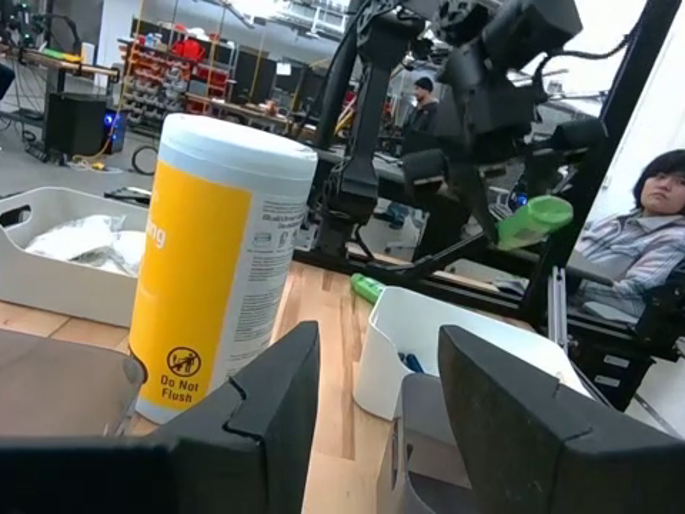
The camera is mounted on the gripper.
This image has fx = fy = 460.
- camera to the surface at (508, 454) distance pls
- 0.072 meters, roughly.
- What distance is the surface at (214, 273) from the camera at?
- 0.300 meters.
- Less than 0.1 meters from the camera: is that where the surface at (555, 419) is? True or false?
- True
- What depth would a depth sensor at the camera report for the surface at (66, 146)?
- The camera is 3.150 meters from the surface at (66, 146).
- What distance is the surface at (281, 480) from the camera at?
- Close to 0.069 meters.
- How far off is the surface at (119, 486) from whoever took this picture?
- About 0.035 meters from the camera.
